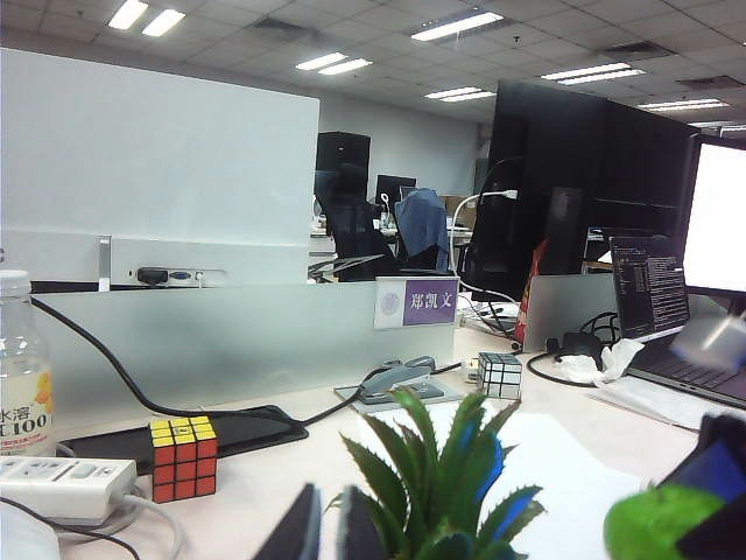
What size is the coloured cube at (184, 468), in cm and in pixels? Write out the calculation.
Actual span: about 7.6 cm
Edge pixels: (182, 417), (186, 497)
Span in the image = sqrt((186 - 182)^2 + (497 - 417)^2) = 80 px
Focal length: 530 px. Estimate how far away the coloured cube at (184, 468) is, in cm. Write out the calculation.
Distance = focal length * actual span / span in the image = 530 * 7.6 / 80 = 50.4 cm
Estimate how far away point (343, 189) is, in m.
2.67
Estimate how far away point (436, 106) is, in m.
6.25
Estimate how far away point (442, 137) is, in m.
6.20
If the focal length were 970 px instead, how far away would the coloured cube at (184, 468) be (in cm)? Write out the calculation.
Distance = focal length * actual span / span in the image = 970 * 7.6 / 80 = 92.2 cm
